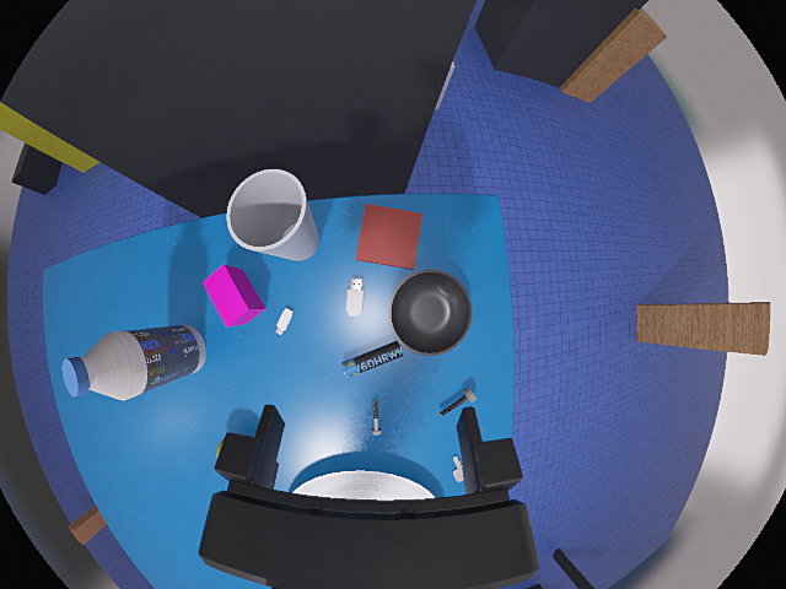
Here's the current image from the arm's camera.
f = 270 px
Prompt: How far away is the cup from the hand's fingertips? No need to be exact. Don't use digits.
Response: twenty-one centimetres

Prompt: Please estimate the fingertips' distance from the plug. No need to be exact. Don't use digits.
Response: twenty centimetres

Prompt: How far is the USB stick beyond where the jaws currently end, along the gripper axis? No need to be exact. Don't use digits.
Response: seventeen centimetres

